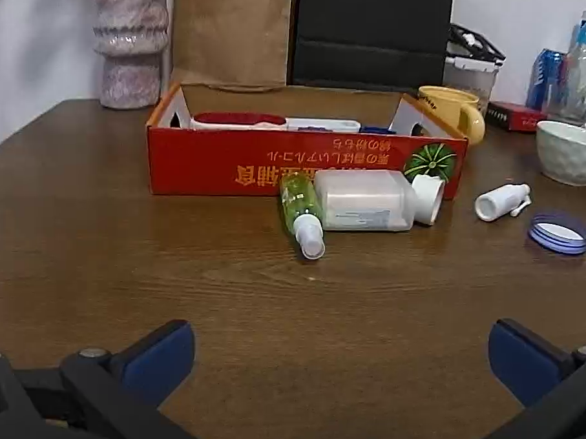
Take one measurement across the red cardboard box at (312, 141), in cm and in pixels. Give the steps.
Physical size ~ 32.1 cm
Edge pixels: (147, 138), (467, 144)
Size in pixels = sqrt((467 - 147)**2 + (144 - 138)**2) = 320 px
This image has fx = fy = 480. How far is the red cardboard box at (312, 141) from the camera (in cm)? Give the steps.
Depth = focal length * physical size / size in pixels = 480 * 32.1 / 320 = 48.1 cm
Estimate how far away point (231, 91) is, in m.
0.640
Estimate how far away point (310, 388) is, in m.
0.257
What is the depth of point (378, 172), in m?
0.458
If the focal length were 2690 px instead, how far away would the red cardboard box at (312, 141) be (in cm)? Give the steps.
Depth = focal length * physical size / size in pixels = 2690 * 32.1 / 320 = 269.8 cm
